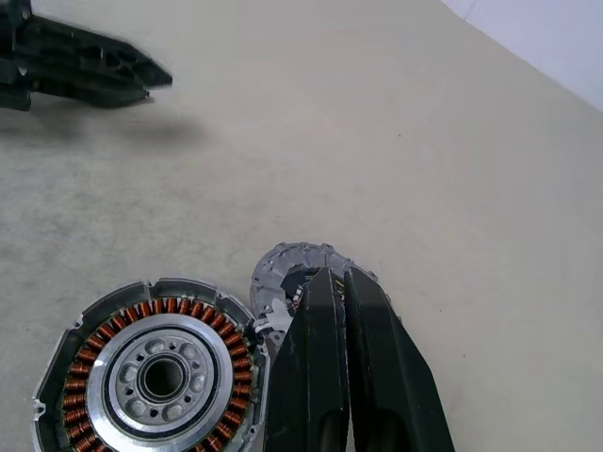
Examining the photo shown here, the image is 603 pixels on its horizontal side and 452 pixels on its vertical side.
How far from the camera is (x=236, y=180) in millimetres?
252

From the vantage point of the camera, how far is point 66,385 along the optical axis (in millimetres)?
143

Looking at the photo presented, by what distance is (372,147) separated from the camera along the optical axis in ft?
1.027

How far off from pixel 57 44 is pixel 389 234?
0.223m

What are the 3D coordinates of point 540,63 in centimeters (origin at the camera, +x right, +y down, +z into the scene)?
(34.8, -23.2, 52.5)

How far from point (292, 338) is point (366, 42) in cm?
44.5

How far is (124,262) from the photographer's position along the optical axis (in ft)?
0.650

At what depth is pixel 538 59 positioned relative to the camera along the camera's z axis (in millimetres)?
524

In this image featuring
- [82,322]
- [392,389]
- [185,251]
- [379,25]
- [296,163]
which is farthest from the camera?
[379,25]

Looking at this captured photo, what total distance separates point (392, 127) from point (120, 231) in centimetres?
24.6

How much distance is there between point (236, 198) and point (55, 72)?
0.121m

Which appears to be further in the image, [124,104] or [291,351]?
[124,104]

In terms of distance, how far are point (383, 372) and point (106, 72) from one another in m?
0.219

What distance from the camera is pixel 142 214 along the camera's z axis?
0.218 meters

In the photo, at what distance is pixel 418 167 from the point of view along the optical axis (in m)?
0.312

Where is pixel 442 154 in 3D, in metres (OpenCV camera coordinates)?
(0.131, -0.063, 0.333)

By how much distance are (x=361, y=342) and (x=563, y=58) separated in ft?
2.014

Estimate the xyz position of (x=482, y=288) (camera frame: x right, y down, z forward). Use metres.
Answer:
(0.124, 0.042, 0.246)

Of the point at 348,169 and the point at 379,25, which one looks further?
the point at 379,25

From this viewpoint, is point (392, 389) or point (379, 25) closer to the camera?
point (392, 389)

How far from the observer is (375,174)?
11.48 inches

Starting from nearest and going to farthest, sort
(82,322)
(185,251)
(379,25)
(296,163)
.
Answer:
(82,322), (185,251), (296,163), (379,25)

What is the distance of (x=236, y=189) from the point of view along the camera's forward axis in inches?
9.73
